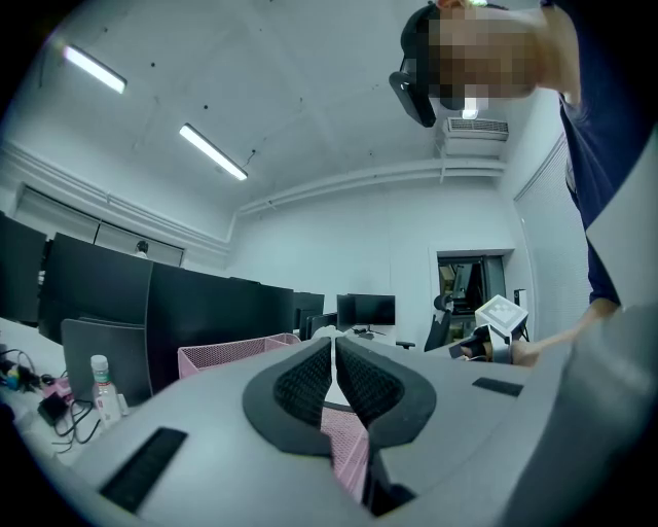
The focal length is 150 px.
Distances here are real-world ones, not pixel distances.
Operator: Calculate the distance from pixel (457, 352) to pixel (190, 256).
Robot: 3.46 m
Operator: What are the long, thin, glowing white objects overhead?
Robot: They are ceiling lights.
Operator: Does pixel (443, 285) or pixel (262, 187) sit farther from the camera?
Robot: pixel (262, 187)
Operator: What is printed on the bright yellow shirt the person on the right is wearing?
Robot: The person's shirt is dark blue, not bright yellow.
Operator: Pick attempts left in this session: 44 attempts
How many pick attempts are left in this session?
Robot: 44 attempts
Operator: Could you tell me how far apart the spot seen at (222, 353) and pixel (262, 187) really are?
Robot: 3.15 m
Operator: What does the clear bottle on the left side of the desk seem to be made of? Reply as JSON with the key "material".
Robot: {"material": "plastic"}
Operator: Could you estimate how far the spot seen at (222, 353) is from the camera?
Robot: 0.26 m
